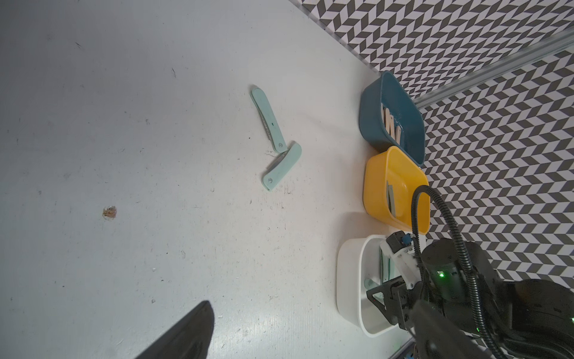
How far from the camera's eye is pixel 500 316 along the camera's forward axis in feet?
0.764

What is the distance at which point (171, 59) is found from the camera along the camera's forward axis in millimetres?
250

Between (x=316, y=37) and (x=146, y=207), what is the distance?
0.439m

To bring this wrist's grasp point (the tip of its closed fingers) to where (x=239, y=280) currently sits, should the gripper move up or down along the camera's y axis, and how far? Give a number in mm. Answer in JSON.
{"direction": "down", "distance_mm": 62}

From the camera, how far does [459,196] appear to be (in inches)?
27.73

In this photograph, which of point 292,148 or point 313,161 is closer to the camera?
point 292,148

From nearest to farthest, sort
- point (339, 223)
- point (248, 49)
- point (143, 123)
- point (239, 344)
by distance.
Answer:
point (143, 123), point (239, 344), point (248, 49), point (339, 223)

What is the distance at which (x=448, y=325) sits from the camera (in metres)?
0.074

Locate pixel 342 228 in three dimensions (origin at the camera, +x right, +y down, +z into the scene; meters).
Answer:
(0.080, 0.070, 0.427)

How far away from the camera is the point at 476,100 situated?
2.216 ft

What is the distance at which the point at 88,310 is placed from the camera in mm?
183

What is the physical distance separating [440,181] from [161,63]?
85.7cm

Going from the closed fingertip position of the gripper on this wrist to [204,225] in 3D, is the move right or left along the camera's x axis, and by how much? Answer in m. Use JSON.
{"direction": "left", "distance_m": 0.127}

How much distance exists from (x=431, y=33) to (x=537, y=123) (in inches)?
15.34

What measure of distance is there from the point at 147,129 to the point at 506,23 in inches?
30.75

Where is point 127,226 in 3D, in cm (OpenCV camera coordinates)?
(-18.3, 3.3, 20.7)

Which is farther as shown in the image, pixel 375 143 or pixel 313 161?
pixel 375 143

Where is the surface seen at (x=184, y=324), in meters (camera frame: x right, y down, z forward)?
(-0.045, 0.046, 0.075)

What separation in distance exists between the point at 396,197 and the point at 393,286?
0.287 metres

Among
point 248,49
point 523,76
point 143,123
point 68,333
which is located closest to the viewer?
point 68,333

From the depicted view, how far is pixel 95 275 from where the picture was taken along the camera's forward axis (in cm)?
18.8

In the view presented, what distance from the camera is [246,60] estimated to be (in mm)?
321

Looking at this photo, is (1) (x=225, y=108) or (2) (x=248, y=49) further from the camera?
(2) (x=248, y=49)

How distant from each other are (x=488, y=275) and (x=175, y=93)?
444mm

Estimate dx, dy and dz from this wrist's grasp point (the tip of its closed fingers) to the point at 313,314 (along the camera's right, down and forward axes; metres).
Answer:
(0.015, 0.149, 0.258)

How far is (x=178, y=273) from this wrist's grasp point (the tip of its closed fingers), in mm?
202

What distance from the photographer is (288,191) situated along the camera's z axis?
13.66 inches
